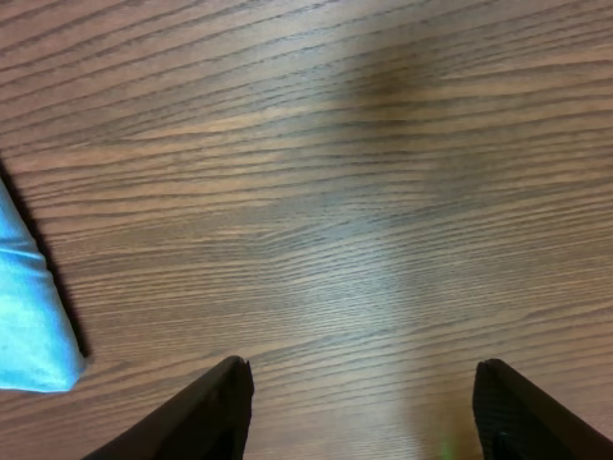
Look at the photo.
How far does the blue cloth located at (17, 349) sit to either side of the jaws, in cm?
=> Left: 23.1 cm
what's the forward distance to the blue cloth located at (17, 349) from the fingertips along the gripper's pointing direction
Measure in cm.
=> Roughly 14.2 cm
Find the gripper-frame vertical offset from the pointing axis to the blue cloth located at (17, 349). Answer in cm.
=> Down: 11.6 cm
